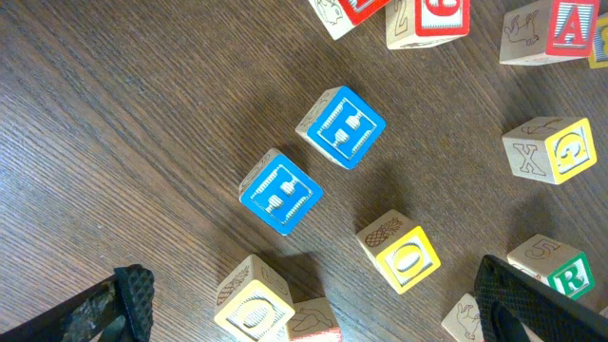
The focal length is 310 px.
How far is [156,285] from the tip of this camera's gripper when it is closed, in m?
0.04

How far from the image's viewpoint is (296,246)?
187 millimetres

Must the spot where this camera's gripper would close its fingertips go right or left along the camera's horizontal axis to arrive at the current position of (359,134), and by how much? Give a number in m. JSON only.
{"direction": "right", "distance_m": 0.028}

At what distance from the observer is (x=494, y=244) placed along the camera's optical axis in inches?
8.54

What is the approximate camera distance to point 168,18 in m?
0.15

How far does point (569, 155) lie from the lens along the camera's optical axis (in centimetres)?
17.8

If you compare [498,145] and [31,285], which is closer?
[31,285]

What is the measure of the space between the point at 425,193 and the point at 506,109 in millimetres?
77

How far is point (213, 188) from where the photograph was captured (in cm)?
17.1

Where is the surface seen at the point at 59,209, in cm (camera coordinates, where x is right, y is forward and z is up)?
(-12.7, 15.7, -2.0)

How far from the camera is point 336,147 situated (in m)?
0.15

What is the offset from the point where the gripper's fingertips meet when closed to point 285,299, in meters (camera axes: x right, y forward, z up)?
(-0.009, 0.067, -0.034)

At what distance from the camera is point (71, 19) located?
0.14 meters

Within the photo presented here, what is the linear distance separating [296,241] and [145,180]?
9.1 cm

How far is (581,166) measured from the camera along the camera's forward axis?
7.16 inches

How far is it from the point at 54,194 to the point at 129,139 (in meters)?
0.05

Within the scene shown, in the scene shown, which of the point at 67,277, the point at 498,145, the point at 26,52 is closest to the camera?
the point at 26,52

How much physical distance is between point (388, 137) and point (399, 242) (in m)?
0.06

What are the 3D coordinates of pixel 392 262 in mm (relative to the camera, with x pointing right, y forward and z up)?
(48, 168, -50)

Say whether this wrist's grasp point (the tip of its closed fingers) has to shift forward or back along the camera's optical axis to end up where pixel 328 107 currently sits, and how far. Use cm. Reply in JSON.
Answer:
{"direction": "forward", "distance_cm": 5.0}

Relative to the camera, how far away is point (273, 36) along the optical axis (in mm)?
163

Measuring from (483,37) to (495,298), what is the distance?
0.17 meters

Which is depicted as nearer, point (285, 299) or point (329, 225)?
point (285, 299)

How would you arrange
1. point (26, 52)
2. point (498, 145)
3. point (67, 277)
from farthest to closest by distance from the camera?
point (498, 145) → point (67, 277) → point (26, 52)

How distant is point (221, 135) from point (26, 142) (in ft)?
0.31

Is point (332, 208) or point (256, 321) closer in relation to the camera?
point (256, 321)

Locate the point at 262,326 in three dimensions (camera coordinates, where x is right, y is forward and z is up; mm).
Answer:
(-22, 159, -80)
